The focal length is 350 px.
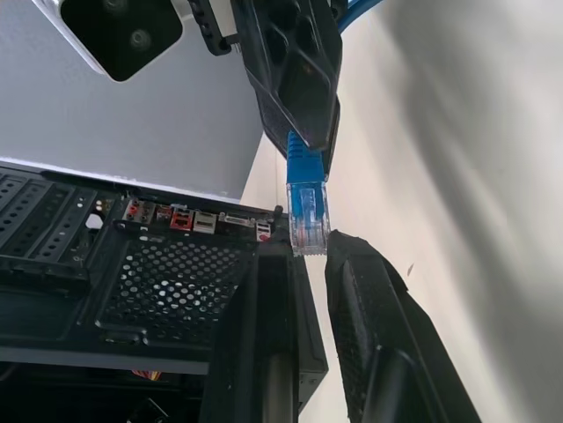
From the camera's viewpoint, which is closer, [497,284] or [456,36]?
[497,284]

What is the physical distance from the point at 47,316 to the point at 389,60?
0.279 m

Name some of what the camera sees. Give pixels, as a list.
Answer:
- blue ethernet cable (305, 198)

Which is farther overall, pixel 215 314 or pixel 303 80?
pixel 215 314

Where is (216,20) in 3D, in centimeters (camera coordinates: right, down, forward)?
(-2.3, -7.0, 12.5)

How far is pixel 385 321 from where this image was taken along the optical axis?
0.207 feet

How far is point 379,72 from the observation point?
0.791 feet

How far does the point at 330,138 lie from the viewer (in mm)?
90

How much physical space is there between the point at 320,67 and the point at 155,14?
90 millimetres

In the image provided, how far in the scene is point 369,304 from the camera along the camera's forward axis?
66 mm

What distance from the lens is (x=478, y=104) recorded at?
0.486ft

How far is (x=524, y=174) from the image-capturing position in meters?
0.120

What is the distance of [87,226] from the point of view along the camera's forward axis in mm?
290

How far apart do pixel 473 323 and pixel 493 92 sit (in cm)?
9.3

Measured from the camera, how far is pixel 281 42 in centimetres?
8.7

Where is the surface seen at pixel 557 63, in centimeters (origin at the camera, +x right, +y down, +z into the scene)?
(9.4, -5.1, 11.6)

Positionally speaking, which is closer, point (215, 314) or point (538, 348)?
point (538, 348)

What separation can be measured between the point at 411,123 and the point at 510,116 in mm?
67
